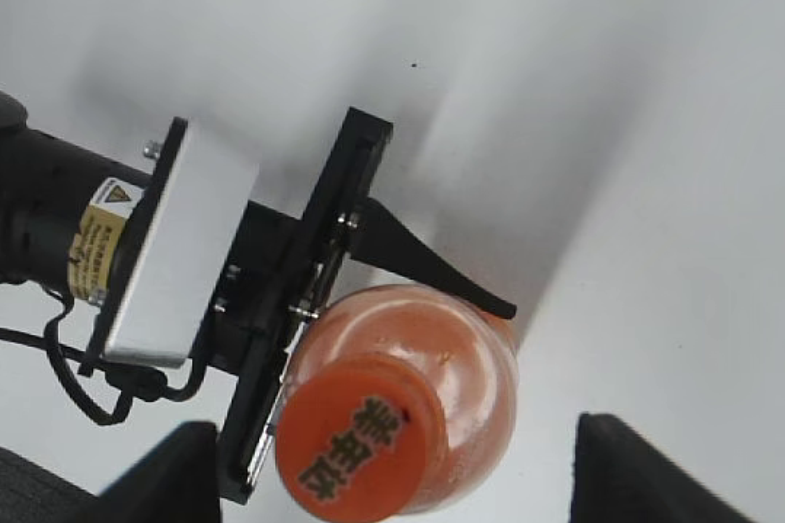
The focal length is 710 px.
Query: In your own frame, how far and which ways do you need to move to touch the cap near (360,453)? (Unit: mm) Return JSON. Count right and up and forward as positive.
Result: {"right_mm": -7, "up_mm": 1, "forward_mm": 5}
